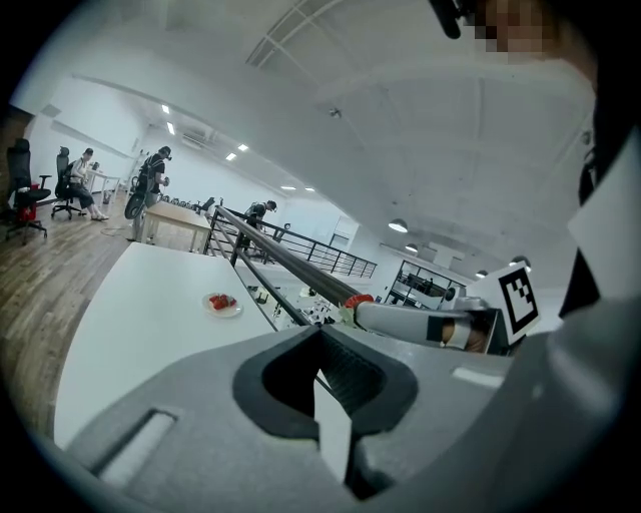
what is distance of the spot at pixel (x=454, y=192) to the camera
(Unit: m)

3.0

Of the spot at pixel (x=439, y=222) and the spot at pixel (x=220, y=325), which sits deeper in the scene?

spot at pixel (x=439, y=222)

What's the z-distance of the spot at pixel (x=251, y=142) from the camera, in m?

2.1

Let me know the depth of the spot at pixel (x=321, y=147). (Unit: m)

3.0

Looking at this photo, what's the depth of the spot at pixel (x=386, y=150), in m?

3.0

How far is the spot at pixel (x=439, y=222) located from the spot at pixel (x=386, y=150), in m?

3.5

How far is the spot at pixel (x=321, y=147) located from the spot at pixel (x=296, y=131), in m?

0.7

